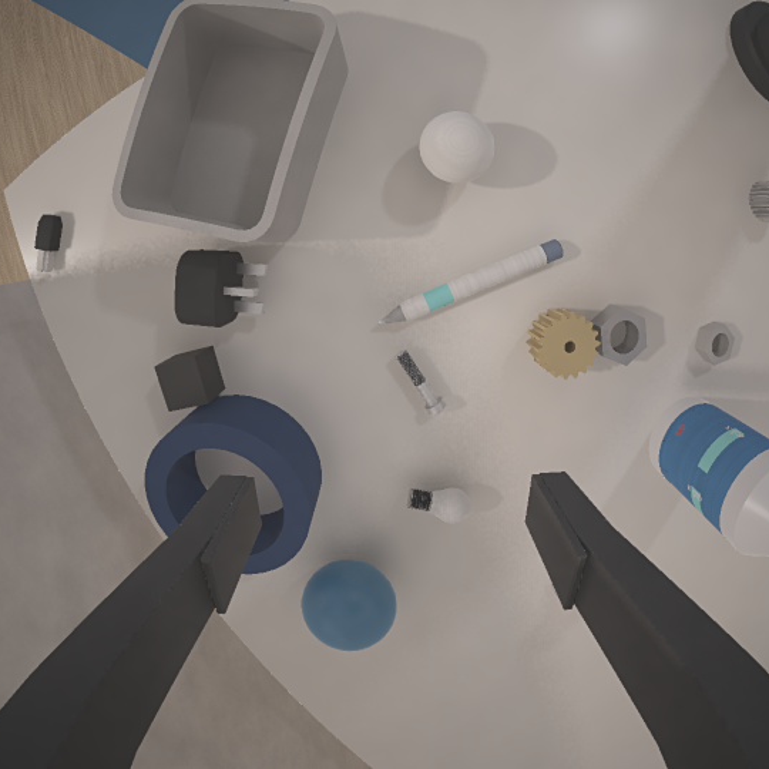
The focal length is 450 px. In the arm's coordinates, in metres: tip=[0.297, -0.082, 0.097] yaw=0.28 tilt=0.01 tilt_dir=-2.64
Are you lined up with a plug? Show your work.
Plug: pixel (212, 288)
Going straight down, the gripper lands at: (393, 356)
Offset right in the image ≈ -0.091 m
Offset up in the image ≈ 0.048 m
Image right, in the arm's axes = (cos(yaw), sin(yaw)) = (cos(0.28), sin(0.28)) = (0.961, 0.276)
Image up, in the arm's axes = (-sin(yaw), cos(yaw)) = (-0.276, 0.961)
Move = offset right * image right + offset up * image up = -0.091 * (0.961, 0.276) + 0.048 * (-0.276, 0.961) = (-0.101, 0.021) m
Goal = tip + move = (0.297, -0.082) + (-0.101, 0.021) = (0.196, -0.061) m
Distance to move = sqrt((-0.101)^2 + 0.021^2) = 0.103 m
Lined up (within 0.02 m)? 0.103 >= 0.02, so no
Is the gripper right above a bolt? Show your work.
Bolt: pixel (420, 383)
Going straight down, the gripper lands at: (393, 356)
Offset right in the image ≈ 0.016 m
Offset up in the image ≈ -0.014 m
Image right, in the arm's axes = (cos(yaw), sin(yaw)) = (cos(0.28), sin(0.28)) = (0.961, 0.276)
Image up, in the arm's axes = (-sin(yaw), cos(yaw)) = (-0.276, 0.961)
Move = offset right * image right + offset up * image up = 0.016 * (0.961, 0.276) + (-0.014) * (-0.276, 0.961) = (0.019, -0.009) m
Goal = tip + move = (0.297, -0.082) + (0.019, -0.009) = (0.316, -0.091) m
Distance to move = sqrt(0.019^2 + (-0.009)^2) = 0.021 m
Lined up (within 0.02 m)? 0.021 >= 0.02, so no
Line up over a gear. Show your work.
Gear: pixel (556, 339)
Going straight down, the gripper lands at: (393, 356)
Offset right in the image ≈ 0.091 m
Offset up in the image ≈ 0.016 m
Image right, in the arm's axes = (cos(yaw), sin(yaw)) = (cos(0.28), sin(0.28)) = (0.961, 0.276)
Image up, in the arm's axes = (-sin(yaw), cos(yaw)) = (-0.276, 0.961)
Move = offset right * image right + offset up * image up = 0.091 * (0.961, 0.276) + 0.016 * (-0.276, 0.961) = (0.083, 0.040) m
Goal = tip + move = (0.297, -0.082) + (0.083, 0.040) = (0.380, -0.042) m
Distance to move = sqrt(0.083^2 + 0.040^2) = 0.092 m
Lined up already (within 0.02 m)? 0.092 >= 0.02, so no
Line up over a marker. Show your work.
Marker: pixel (474, 282)
Going straight down, the gripper lands at: (393, 356)
Offset right in the image ≈ 0.045 m
Offset up in the image ≈ 0.045 m
Image right, in the arm's axes = (cos(yaw), sin(yaw)) = (cos(0.28), sin(0.28)) = (0.961, 0.276)
Image up, in the arm's axes = (-sin(yaw), cos(yaw)) = (-0.276, 0.961)
Move = offset right * image right + offset up * image up = 0.045 * (0.961, 0.276) + 0.045 * (-0.276, 0.961) = (0.031, 0.056) m
Goal = tip + move = (0.297, -0.082) + (0.031, 0.056) = (0.328, -0.026) m
Distance to move = sqrt(0.031^2 + 0.056^2) = 0.064 m
Lined up already (within 0.02 m)? 0.064 >= 0.02, so no
